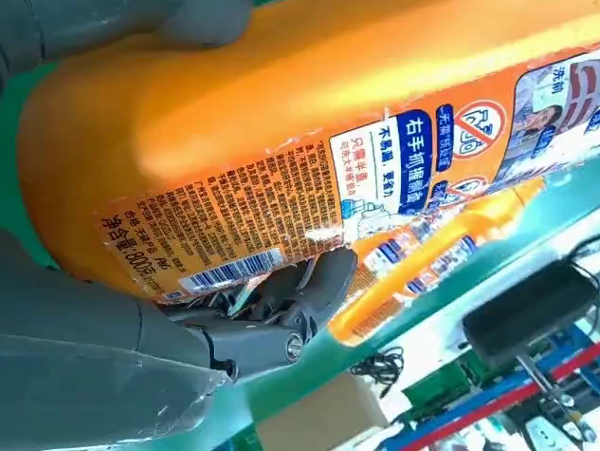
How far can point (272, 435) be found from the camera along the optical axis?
0.801 m

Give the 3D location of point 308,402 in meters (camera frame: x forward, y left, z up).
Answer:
(0.813, -0.015, -0.350)

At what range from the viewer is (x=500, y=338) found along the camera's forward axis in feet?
3.074

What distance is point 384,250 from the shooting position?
14.27 inches

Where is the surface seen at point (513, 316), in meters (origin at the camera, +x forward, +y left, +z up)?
(0.933, -0.463, -0.199)

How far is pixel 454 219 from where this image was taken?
42.4 centimetres

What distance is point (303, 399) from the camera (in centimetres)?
81.7

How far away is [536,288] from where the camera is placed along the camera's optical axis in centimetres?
92.6

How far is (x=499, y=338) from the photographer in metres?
0.938

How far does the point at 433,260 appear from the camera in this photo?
441mm

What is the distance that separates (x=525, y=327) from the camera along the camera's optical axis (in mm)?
921
